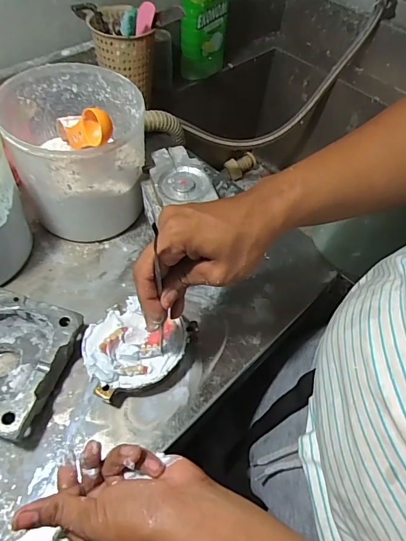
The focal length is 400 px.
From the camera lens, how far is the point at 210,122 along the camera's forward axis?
2.634 feet

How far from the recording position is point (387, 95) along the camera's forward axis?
81.6 centimetres

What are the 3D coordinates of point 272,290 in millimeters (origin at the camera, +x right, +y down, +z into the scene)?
(87, 25, 494)

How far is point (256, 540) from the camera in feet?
0.878

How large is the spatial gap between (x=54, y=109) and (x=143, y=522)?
0.461 metres

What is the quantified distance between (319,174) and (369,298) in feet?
0.371

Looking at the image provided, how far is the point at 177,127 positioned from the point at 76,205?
27.8cm

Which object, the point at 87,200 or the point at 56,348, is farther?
the point at 87,200

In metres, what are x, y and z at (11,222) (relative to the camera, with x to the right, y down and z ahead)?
(-0.216, -0.055, 0.447)

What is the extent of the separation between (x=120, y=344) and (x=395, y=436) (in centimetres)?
26.8

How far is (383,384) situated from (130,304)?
0.885ft

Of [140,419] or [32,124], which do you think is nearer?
[140,419]

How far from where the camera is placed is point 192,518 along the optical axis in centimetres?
27.6

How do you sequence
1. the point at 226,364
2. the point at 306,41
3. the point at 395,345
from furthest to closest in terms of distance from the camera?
the point at 306,41
the point at 226,364
the point at 395,345

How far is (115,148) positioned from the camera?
0.404 metres

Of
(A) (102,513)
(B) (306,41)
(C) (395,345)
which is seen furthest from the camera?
(B) (306,41)

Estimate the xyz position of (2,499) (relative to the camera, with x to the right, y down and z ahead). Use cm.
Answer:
(-17.4, 19.8, 35.2)

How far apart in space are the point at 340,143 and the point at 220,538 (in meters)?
0.325

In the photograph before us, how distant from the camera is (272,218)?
0.328m

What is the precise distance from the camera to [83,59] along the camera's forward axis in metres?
0.602

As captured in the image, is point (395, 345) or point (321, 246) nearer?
point (395, 345)

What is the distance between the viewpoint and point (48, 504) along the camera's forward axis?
0.302 metres

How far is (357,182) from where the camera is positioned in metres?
0.349
